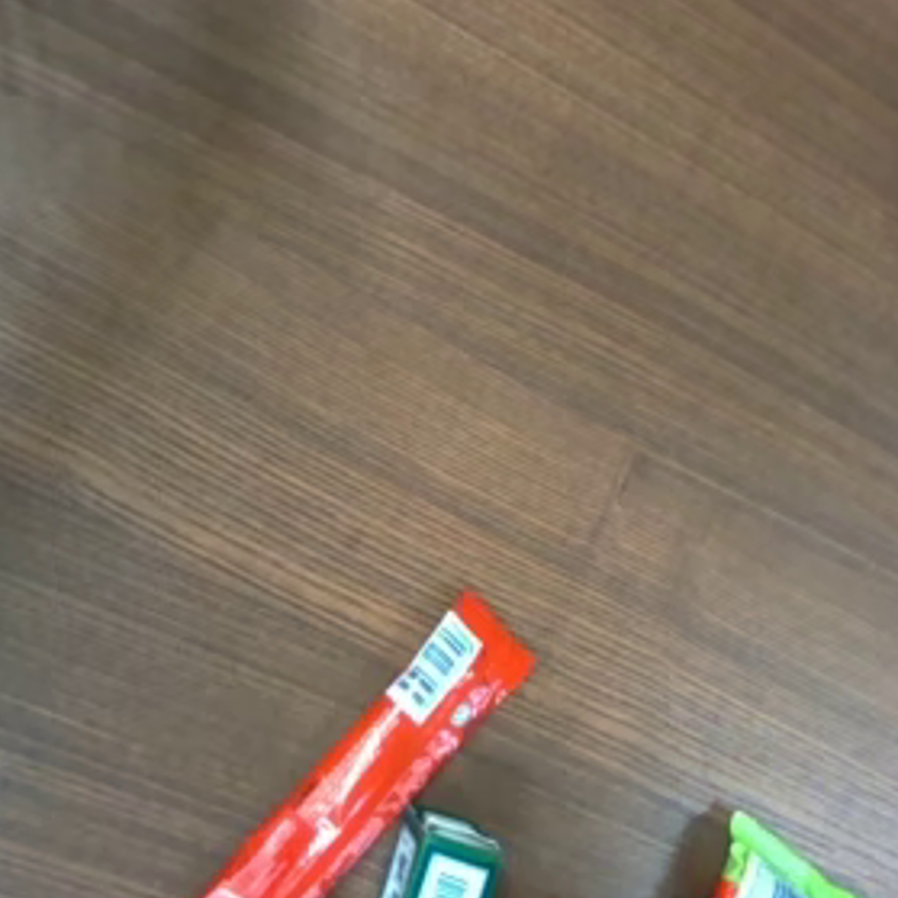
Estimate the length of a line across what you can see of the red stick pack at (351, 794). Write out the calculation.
Actual size ≈ 2.9 cm
Opposite edges: (316, 764), (389, 828)
Size in pixels = sqrt((389 - 316)^2 + (828 - 764)^2) = 97 px
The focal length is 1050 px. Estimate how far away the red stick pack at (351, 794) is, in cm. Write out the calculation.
Distance from the camera = focal length * actual size / size in pixels = 1050 * 2.9 / 97 = 31.4 cm
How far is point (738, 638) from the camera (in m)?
0.374
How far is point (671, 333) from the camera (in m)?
0.383
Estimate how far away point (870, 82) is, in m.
0.434
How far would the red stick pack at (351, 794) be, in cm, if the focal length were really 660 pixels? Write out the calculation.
Distance from the camera = focal length * actual size / size in pixels = 660 * 2.9 / 97 = 19.7 cm
